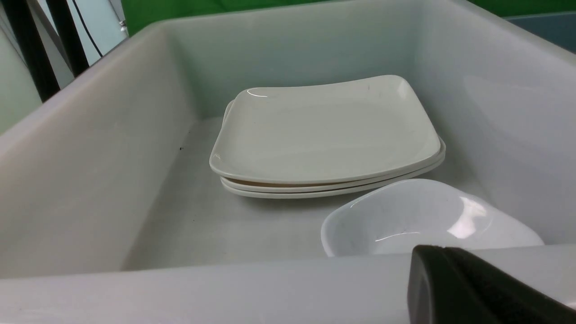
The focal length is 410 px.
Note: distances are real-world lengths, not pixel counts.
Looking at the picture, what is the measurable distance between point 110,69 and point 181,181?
0.143m

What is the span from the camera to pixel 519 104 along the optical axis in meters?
0.329

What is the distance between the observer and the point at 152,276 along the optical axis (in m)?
0.135

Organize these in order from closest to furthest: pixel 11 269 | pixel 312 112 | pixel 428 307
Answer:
1. pixel 428 307
2. pixel 11 269
3. pixel 312 112

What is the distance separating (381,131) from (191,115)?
277 millimetres

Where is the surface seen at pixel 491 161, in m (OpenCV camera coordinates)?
(0.186, -0.005, 0.377)

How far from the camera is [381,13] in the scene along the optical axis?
1.761 feet

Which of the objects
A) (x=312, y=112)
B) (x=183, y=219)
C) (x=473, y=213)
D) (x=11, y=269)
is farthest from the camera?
(x=312, y=112)

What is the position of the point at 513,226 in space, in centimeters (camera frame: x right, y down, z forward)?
(15.1, 4.0, 27.5)

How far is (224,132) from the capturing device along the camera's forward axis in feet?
1.557

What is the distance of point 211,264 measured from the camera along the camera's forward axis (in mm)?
347

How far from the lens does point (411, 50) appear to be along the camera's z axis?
1.834 ft

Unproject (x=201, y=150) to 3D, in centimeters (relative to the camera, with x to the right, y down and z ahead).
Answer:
(-11.4, -2.1, 52.6)

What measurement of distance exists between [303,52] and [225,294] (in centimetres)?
48.2

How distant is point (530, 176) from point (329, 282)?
0.855 ft

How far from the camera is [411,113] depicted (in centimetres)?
48.1

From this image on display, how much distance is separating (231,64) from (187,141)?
0.411 ft

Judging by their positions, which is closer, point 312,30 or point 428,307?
point 428,307

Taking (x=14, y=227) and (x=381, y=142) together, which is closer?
(x=14, y=227)

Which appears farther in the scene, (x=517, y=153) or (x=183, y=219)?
(x=183, y=219)

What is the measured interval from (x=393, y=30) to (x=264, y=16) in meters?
0.173

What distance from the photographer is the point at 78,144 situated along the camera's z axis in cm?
32.3

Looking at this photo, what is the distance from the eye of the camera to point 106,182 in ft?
1.162
